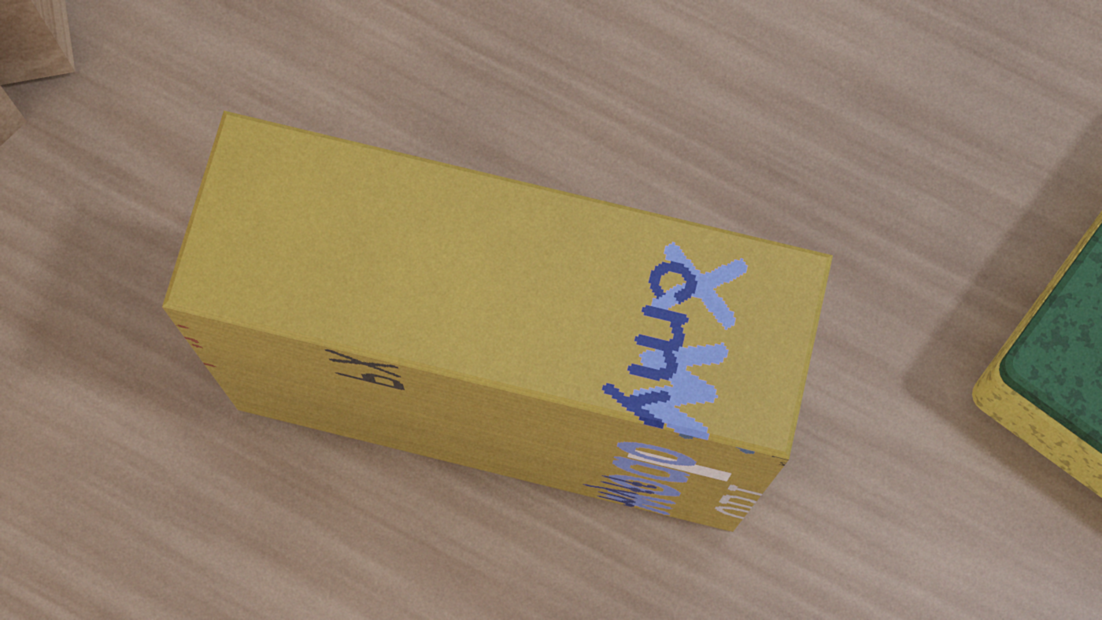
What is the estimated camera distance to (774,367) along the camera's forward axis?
248mm

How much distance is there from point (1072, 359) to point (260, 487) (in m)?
0.139

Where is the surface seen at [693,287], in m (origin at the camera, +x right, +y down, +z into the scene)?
(0.020, -0.003, 0.251)

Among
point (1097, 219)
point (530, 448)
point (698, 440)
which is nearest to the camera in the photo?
point (698, 440)

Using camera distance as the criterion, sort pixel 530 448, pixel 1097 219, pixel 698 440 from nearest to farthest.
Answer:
pixel 698 440 < pixel 530 448 < pixel 1097 219

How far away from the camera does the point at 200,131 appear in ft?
1.084

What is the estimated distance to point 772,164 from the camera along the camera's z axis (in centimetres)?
33.0

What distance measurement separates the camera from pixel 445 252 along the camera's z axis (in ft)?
0.826

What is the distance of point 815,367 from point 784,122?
0.046 m

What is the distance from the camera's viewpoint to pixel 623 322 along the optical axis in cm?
24.9

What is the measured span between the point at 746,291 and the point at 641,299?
0.048 feet

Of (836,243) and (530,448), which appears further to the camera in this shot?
(836,243)

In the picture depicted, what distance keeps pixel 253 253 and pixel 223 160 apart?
15 millimetres

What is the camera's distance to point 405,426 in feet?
0.958

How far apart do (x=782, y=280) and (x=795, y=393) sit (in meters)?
0.016

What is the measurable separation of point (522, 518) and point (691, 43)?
3.71 inches

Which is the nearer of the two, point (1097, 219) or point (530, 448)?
point (530, 448)

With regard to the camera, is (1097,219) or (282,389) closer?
(282,389)

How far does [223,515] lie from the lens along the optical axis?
312mm

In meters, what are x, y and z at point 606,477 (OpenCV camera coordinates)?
(0.009, 0.027, 0.292)

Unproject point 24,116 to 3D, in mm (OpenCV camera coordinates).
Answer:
(-96, -35, 331)

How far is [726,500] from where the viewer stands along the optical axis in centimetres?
28.5

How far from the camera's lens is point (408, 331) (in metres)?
0.249
